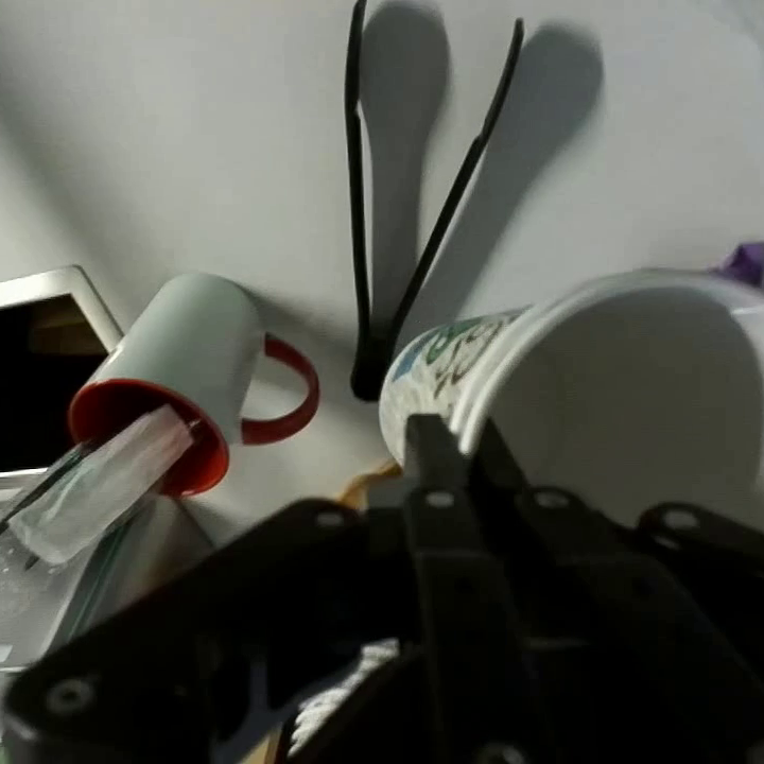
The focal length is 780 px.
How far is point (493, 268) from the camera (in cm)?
43.1
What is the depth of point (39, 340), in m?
0.547
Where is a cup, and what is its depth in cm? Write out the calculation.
Position in the image: (180, 364)
Edges: (124, 337), (257, 444)
Size in pixels = √((257 − 124)² + (444 − 337)²) = 171 px
Real size ≈ 9.3 cm
Depth = focal length × real size / size in pixels = 780 × 9.3 / 171 = 42.4 cm
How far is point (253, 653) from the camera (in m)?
0.104
